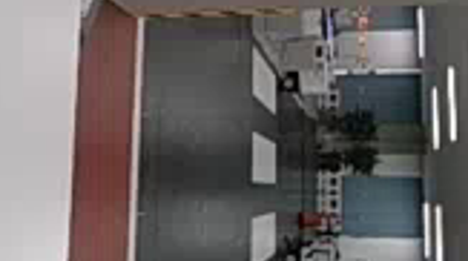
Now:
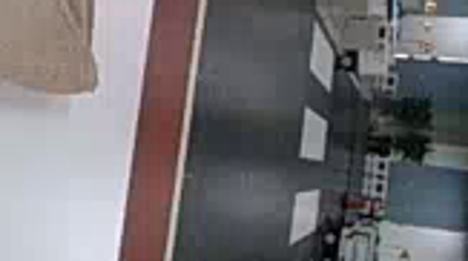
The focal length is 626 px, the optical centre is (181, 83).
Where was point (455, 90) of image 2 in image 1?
[395, 100]
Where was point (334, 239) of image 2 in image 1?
[295, 260]
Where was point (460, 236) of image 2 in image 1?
[416, 242]
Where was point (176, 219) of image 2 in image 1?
[133, 259]
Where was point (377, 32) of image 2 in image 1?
[315, 52]
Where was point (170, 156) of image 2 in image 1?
[121, 196]
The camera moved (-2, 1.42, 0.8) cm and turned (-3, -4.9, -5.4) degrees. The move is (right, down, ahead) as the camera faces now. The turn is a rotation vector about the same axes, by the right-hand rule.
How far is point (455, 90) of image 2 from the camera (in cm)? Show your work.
Same point in image 1: (395, 100)
Lens distortion: small
Corrected for the turn = (395, 100) rotated by (3, 4.9, 5.4) degrees = (455, 91)
Disparity in y = 91 - 90 = 1 px, too small to triangulate
Depth by eye ≈ 1282.0 cm
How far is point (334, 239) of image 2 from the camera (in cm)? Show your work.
Same point in image 1: (295, 260)
Lens distortion: small
Corrected for the turn = (295, 260) rotated by (3, 4.9, 5.4) degrees = (333, 240)
Disparity in x = 333 - 334 = -1 px, too small to triangulate
Depth by eye ≈ 979.5 cm
